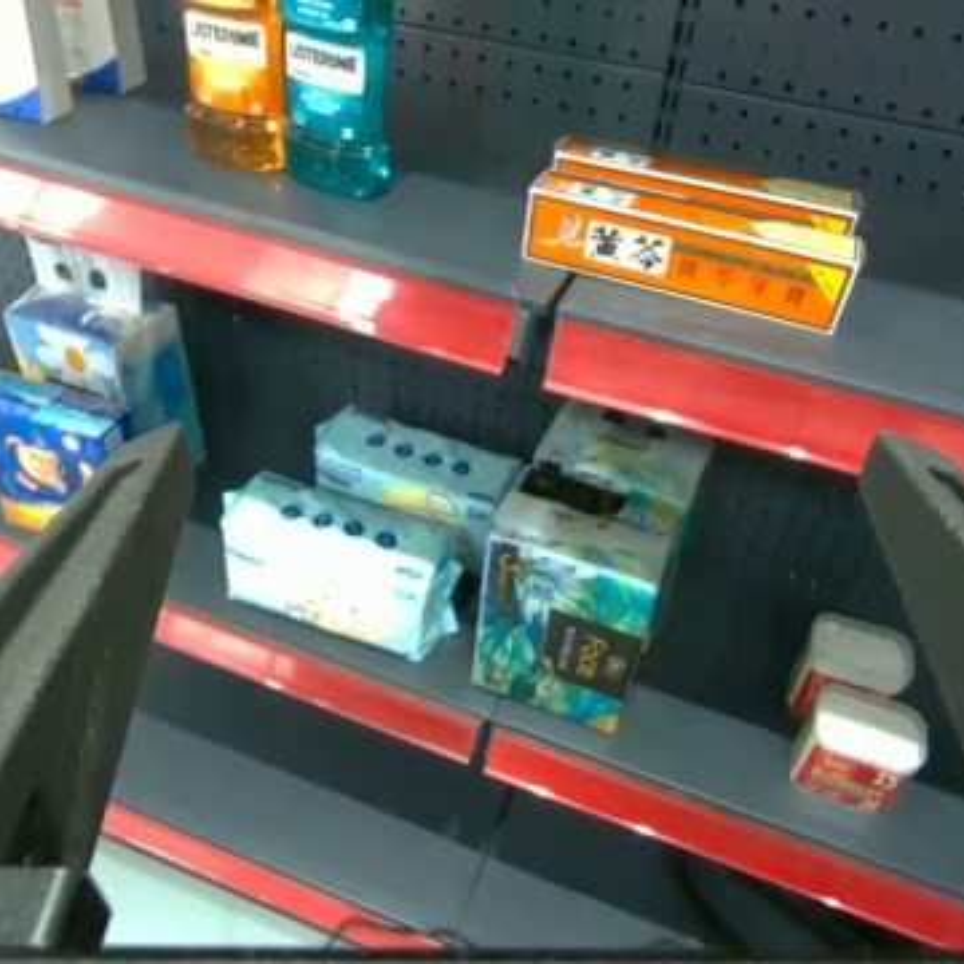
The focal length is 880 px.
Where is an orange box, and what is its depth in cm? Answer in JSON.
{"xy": [662, 242], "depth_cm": 49.7}
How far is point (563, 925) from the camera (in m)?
0.957
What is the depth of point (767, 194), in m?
0.525
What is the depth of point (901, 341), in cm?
49.4
